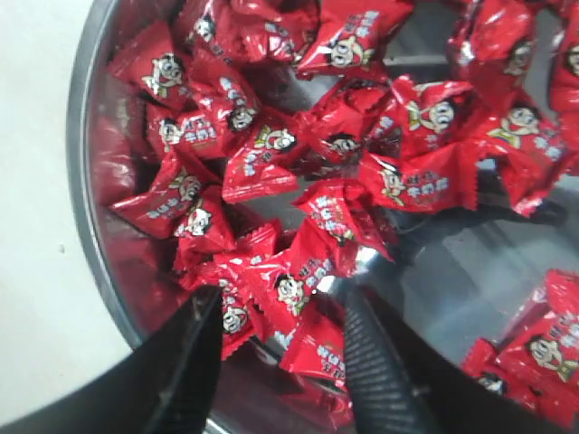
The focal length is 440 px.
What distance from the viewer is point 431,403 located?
6.7 cm

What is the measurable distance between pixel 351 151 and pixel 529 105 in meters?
0.057

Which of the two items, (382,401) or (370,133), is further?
(370,133)

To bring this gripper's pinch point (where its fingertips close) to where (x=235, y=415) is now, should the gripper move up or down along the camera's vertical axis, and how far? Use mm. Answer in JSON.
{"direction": "down", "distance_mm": 54}

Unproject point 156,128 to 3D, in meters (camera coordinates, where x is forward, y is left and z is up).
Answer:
(0.176, 0.052, 0.027)

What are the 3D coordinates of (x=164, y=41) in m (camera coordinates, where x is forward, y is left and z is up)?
(0.158, 0.044, 0.055)

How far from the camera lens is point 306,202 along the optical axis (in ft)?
0.551

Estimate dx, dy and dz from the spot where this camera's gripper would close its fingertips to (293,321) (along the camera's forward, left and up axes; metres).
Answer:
(0.050, -0.003, -0.015)

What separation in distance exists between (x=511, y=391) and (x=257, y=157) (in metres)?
0.121

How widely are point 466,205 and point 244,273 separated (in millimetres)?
86

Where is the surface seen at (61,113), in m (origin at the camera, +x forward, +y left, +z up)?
(0.216, 0.109, 0.041)

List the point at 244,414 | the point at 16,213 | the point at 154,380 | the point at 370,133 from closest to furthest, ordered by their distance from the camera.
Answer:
the point at 154,380
the point at 370,133
the point at 244,414
the point at 16,213

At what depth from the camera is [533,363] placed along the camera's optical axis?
0.514ft

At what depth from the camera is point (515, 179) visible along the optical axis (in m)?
0.143

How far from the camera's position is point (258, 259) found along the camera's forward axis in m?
0.179

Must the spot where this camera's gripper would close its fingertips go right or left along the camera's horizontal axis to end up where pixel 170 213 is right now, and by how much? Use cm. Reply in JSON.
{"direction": "left", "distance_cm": 4.6}

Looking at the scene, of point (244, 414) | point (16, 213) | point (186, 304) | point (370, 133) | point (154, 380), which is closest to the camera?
point (154, 380)

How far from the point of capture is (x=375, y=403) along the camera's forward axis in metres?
0.090

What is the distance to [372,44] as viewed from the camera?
145 mm

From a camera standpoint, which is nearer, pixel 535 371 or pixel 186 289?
pixel 535 371

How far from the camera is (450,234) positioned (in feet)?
0.555

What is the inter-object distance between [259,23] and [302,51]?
0.018 m

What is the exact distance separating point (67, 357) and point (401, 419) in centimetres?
23.2

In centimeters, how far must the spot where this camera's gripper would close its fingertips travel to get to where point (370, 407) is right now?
3.4

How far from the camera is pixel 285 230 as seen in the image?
0.189 metres

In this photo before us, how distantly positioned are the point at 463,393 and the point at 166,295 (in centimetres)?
14.7

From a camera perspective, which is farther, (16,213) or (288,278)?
(16,213)
